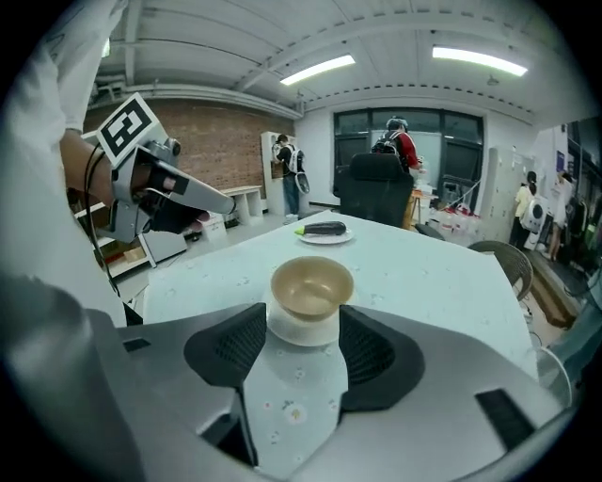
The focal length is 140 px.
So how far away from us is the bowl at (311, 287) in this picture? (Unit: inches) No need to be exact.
~9 in
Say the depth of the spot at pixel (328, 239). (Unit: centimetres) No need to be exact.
~42 cm
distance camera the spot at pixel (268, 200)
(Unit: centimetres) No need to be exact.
~337 cm
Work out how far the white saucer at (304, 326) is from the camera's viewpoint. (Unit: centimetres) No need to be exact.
~17 cm
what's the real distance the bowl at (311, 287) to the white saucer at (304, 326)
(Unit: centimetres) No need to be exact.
~7 cm
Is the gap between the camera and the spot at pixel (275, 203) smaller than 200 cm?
no
